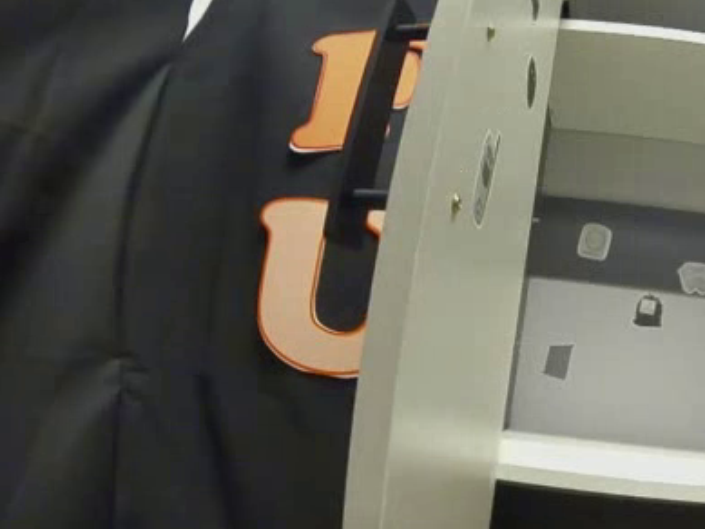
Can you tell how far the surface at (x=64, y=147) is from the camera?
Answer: 909 millimeters
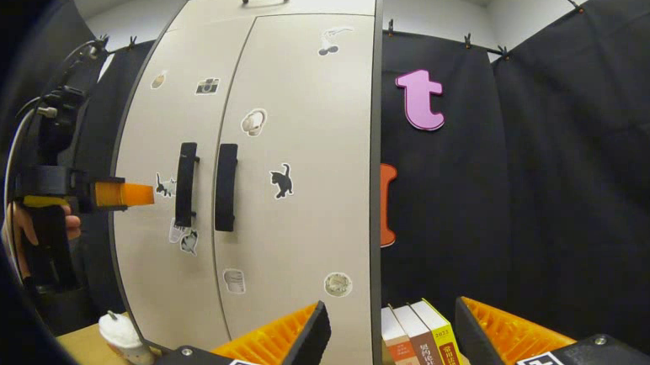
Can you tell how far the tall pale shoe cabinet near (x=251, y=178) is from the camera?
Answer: 415 millimeters
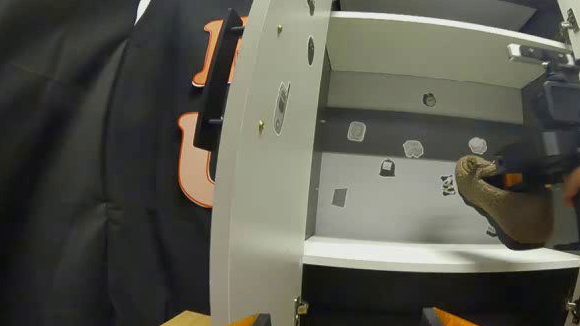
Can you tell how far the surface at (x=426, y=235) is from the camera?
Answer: 754 millimeters
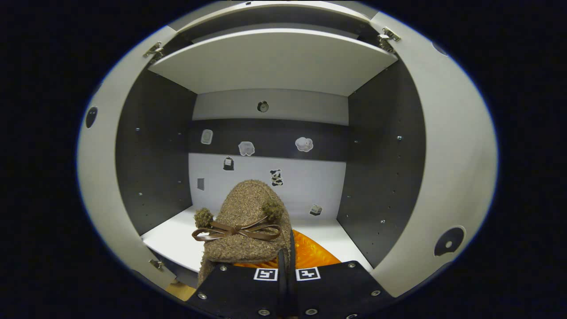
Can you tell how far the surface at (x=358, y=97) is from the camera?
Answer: 316 millimeters
